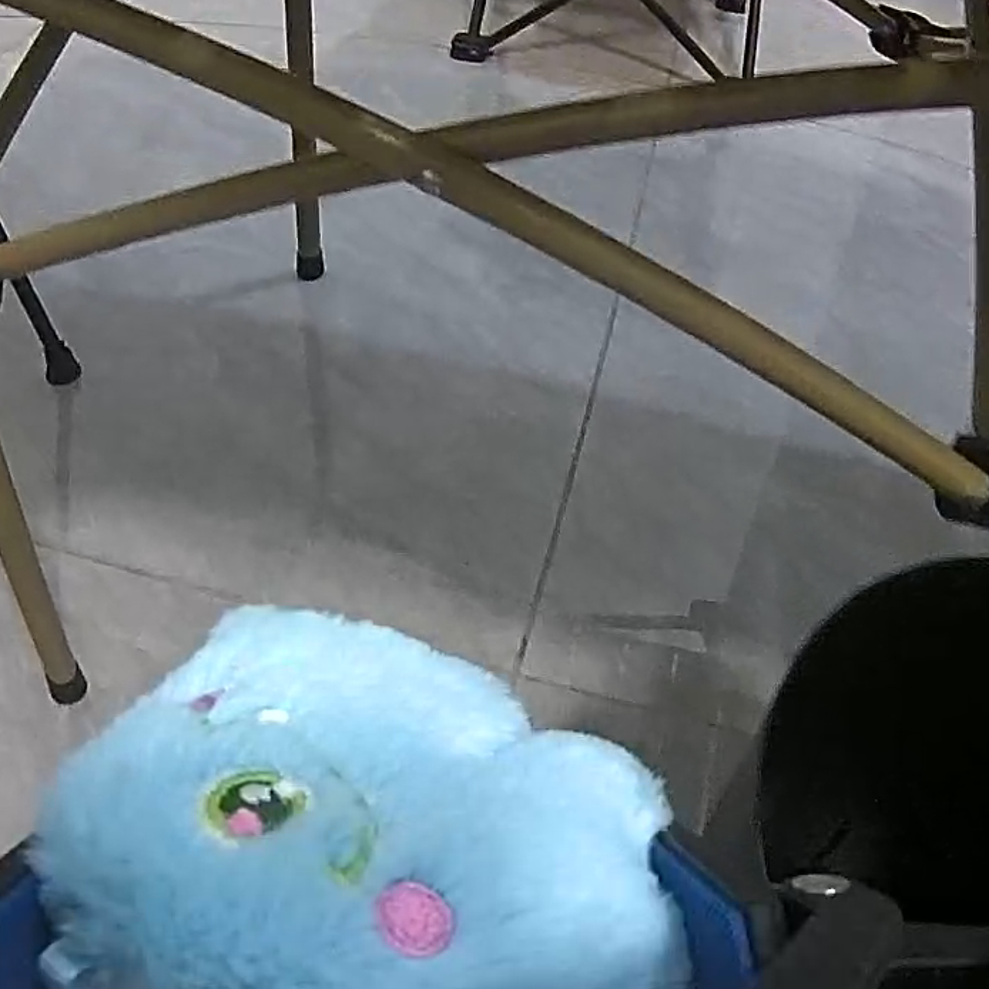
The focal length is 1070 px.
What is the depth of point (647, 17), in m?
1.21
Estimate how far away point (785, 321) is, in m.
0.84
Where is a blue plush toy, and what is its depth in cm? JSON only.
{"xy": [321, 867], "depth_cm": 11.3}
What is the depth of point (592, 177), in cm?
96.9
